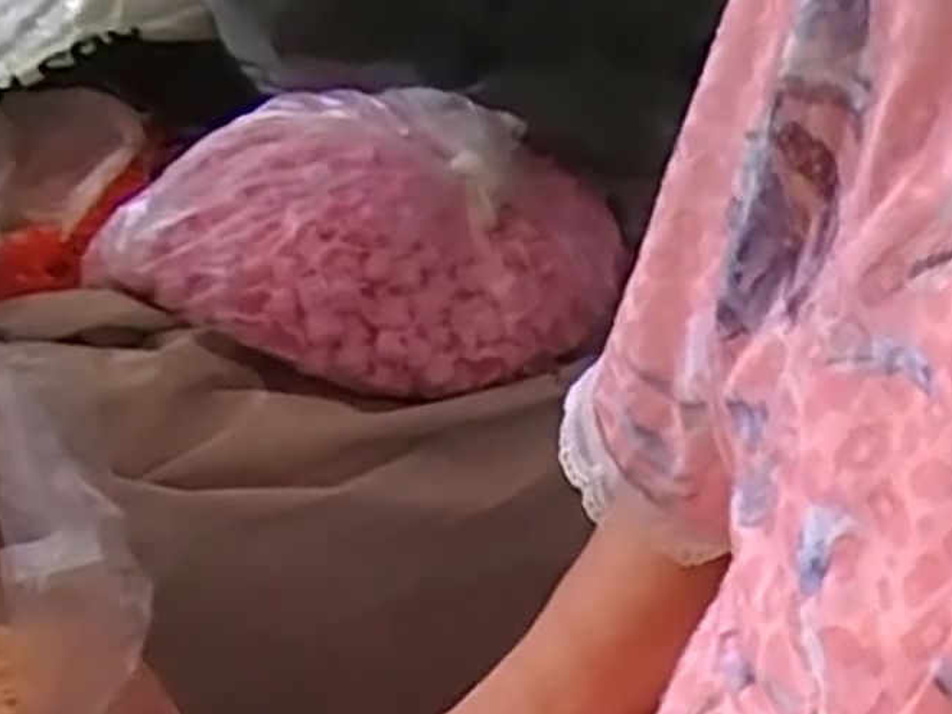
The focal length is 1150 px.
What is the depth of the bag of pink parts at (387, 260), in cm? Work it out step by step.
Edges: (173, 162), (602, 332)
Physical span ≈ 26.7 cm
Span in pixels = √((602 - 173)² + (332 - 162)²) = 461 px
Distance from the camera = focal length · physical span / span in pixels = 1150 · 26.7 / 461 = 66.6 cm
